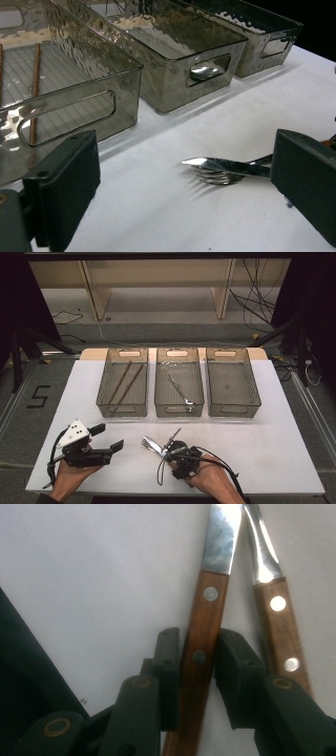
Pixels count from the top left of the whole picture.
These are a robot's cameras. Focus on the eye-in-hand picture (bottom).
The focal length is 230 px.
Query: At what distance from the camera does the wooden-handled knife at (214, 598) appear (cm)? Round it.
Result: The camera is 9 centimeters from the wooden-handled knife at (214, 598).
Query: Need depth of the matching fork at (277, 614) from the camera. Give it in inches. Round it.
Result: About 4 inches.
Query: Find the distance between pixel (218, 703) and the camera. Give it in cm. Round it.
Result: Looks like 11 centimeters.
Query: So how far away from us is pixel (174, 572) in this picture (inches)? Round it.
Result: It's roughly 4 inches from the lens.
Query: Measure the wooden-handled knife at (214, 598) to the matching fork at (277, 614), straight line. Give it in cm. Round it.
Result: About 3 centimeters.
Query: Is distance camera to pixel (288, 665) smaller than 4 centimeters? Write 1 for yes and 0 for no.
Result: 0
